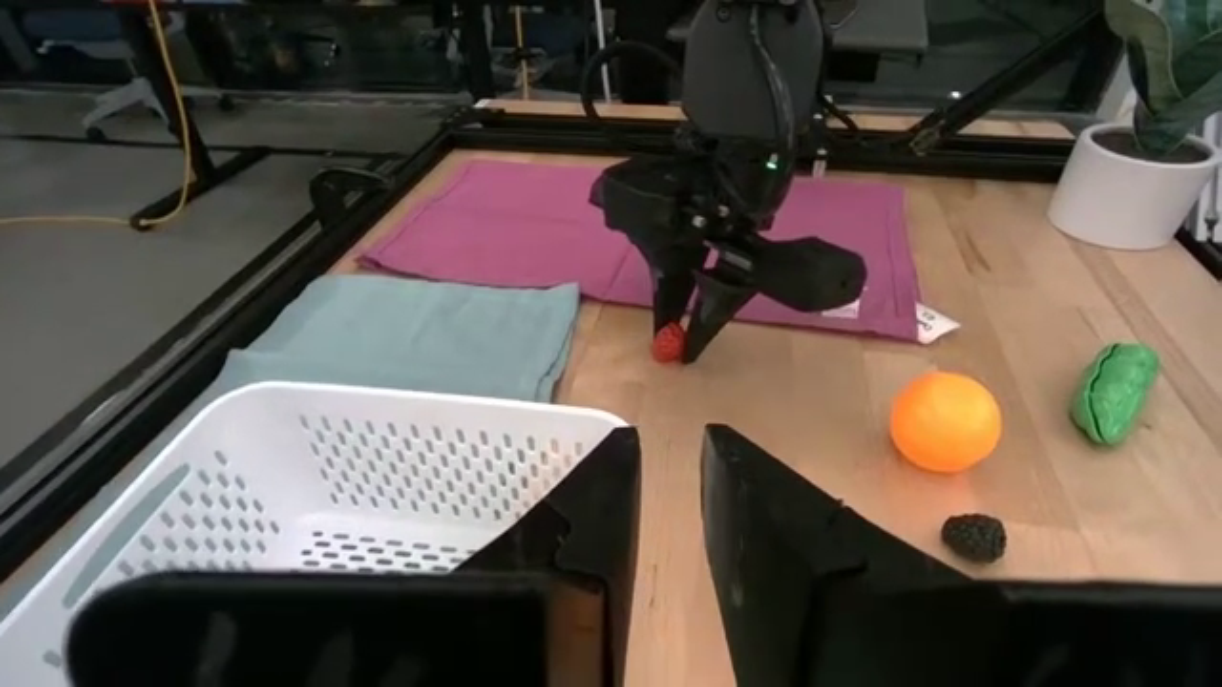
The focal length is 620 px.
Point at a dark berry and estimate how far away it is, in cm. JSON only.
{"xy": [974, 535], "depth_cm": 29.3}
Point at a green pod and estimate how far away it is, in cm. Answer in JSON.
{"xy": [1112, 388], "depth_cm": 35.5}
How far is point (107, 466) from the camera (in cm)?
34.6
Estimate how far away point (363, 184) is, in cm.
59.5
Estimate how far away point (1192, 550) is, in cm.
30.1
